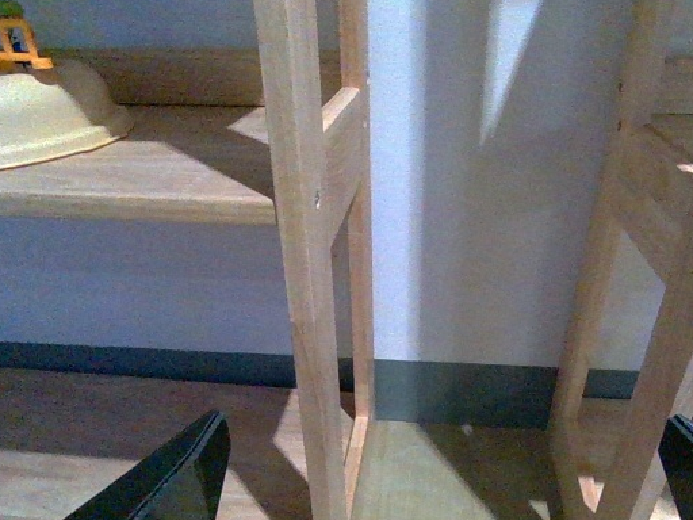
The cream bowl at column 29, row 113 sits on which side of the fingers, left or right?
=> left
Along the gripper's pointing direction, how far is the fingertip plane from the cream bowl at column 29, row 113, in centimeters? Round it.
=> 32
